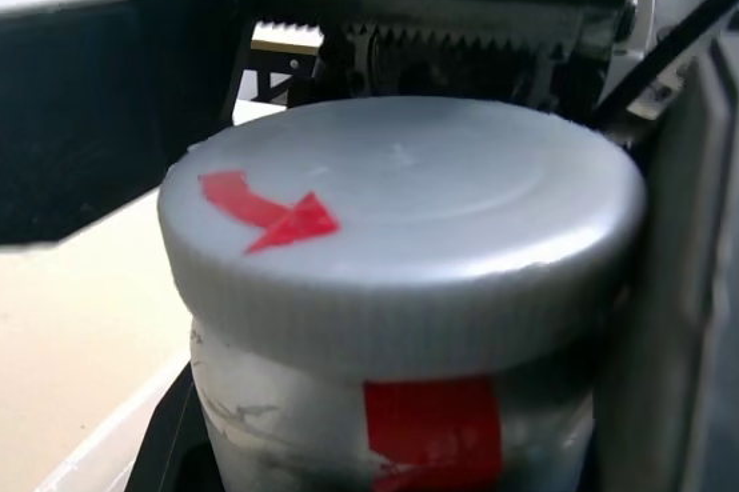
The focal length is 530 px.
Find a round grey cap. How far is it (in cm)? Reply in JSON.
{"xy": [467, 250], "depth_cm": 5.3}
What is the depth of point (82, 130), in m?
0.097
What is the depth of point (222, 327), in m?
0.061
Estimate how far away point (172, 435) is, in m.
0.084
